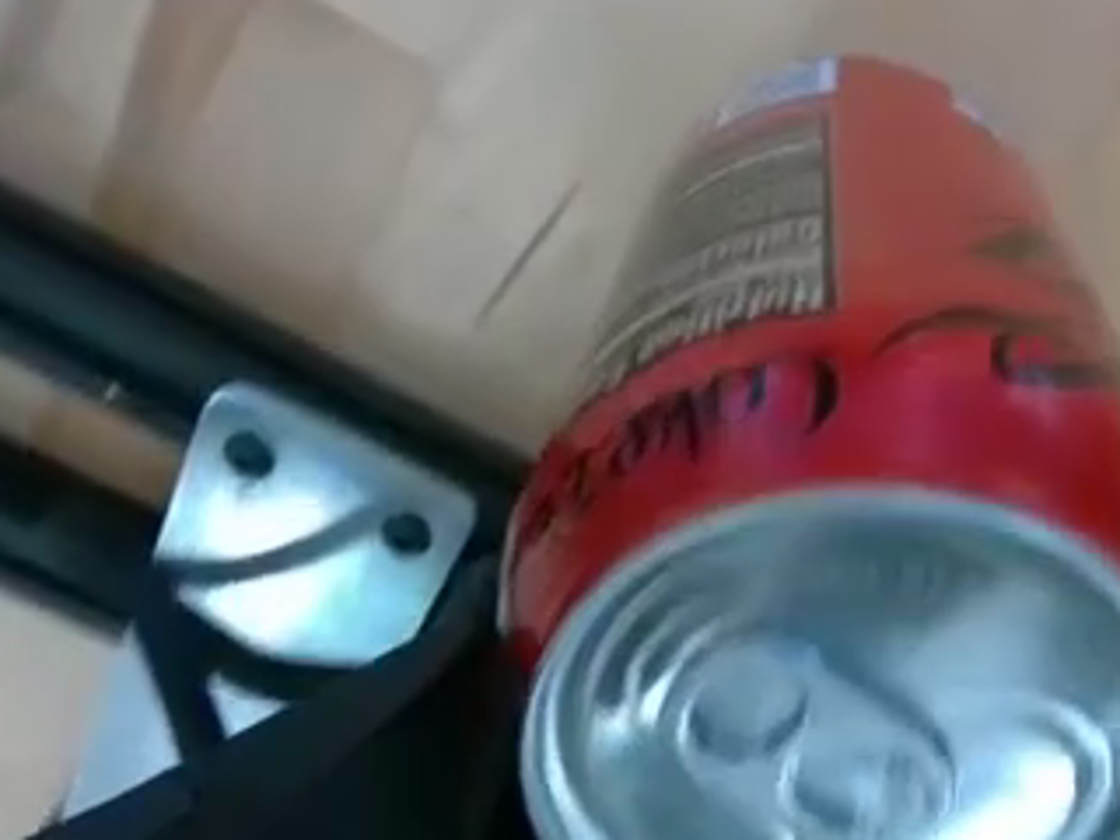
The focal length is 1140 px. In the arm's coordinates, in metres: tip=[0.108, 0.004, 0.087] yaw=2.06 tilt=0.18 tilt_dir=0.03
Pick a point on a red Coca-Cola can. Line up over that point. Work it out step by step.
Red Coca-Cola can: at (852, 498)
Spot straight below the gripper: (825, 671)
Gap right in the picture ≈ 0.001 m
Gap up in the picture ≈ 0.030 m
Picture right, in the arm's axes = (cos(yaw), sin(yaw)) = (cos(2.06), sin(2.06)) = (-0.470, 0.883)
Picture up, in the arm's axes = (-sin(yaw), cos(yaw)) = (-0.883, -0.470)
Move = gap right × picture right + gap up × picture up = 0.001 × (-0.470, 0.883) + 0.030 × (-0.883, -0.470) = (-0.027, -0.013) m
Target = tip + move = (0.108, 0.004) + (-0.027, -0.013) = (0.081, -0.009) m
Length of the move = √((-0.027)² + (-0.013)²) = 0.030 m
Already lined up (within 0.02 m)? 0.030 ≥ 0.02, so no
